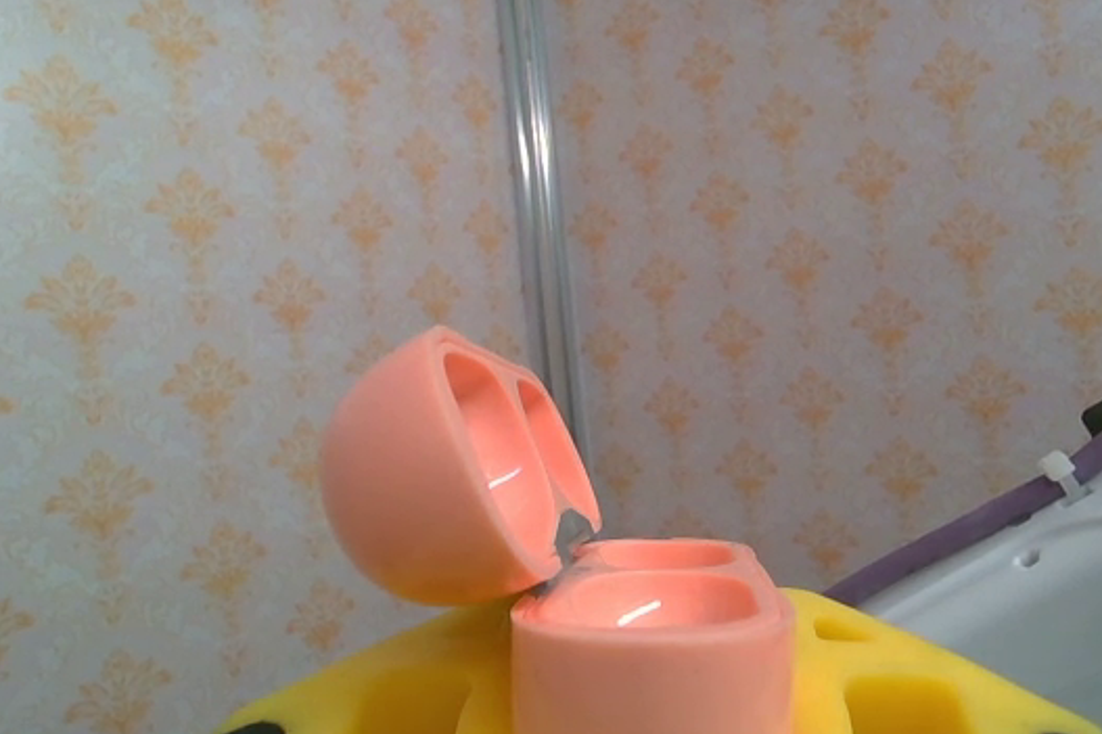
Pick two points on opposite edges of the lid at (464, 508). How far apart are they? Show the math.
Actual size ≈ 2.2 cm
Edge pixels: (388, 355), (509, 596)
Size in the image = sqrt((509 - 388)^2 + (596 - 355)^2) = 270 px
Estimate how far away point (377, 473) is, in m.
0.063
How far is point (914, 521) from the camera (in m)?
0.663
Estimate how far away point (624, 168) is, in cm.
79.9
